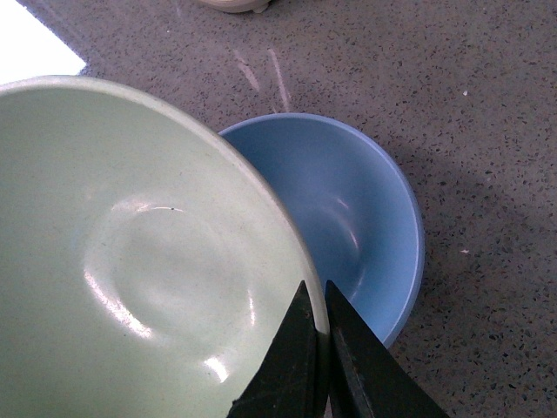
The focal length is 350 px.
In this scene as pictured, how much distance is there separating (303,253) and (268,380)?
2.7cm

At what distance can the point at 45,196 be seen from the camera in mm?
126

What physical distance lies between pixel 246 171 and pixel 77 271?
0.102 m

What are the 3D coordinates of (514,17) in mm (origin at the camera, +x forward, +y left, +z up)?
(224, -154, 128)

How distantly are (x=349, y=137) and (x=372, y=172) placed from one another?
22 mm

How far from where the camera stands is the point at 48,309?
0.445 ft

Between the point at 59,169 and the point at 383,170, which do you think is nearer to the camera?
the point at 59,169

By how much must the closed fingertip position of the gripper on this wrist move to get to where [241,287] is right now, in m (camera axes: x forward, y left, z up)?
(0.026, 0.021, -0.005)

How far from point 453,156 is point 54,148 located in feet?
0.663

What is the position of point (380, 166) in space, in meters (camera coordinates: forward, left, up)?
(0.159, -0.047, 0.021)

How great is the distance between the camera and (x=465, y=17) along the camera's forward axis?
234 mm

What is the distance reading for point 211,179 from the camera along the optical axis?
11.0 cm

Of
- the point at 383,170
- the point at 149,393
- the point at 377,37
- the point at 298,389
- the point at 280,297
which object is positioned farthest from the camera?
the point at 377,37

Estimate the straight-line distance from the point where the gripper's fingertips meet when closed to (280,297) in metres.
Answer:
0.015

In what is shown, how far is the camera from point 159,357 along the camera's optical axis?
136mm

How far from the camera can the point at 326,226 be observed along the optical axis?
0.683ft

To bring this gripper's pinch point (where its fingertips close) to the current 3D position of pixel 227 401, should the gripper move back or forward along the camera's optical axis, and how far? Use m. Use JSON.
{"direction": "forward", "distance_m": 0.024}

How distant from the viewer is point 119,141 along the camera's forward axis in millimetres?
109

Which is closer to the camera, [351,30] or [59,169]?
[59,169]

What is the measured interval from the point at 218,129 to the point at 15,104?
0.172 m

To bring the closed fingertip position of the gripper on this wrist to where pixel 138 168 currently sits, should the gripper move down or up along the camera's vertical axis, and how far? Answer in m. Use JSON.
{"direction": "up", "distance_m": 0.038}

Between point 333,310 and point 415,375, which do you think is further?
point 415,375

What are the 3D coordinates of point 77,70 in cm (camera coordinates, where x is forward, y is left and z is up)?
(33.4, 19.6, 13.9)

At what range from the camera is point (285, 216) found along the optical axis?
0.254 ft

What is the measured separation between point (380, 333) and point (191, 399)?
0.079m

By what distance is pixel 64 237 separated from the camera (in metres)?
0.134

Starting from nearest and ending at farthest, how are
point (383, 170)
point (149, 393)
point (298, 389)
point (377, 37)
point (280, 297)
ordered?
point (298, 389), point (280, 297), point (149, 393), point (383, 170), point (377, 37)
